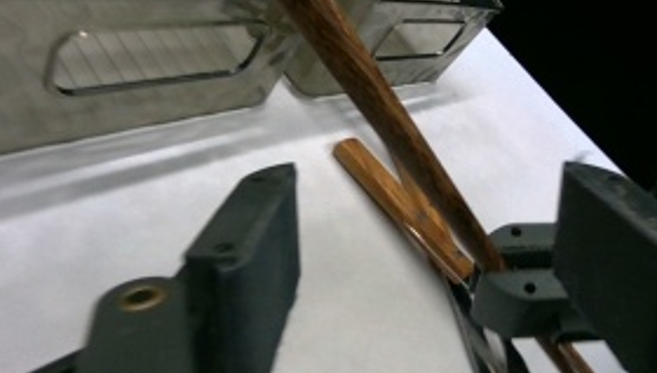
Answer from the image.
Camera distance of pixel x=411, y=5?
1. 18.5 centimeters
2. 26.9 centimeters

2.

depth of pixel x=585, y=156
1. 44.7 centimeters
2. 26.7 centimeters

1.

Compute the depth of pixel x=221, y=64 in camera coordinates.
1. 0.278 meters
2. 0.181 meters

1.

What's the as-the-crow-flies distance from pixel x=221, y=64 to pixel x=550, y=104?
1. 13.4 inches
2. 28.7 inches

1.

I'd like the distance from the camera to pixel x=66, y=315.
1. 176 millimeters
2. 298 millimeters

1.

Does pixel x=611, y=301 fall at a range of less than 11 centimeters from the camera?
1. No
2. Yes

2.

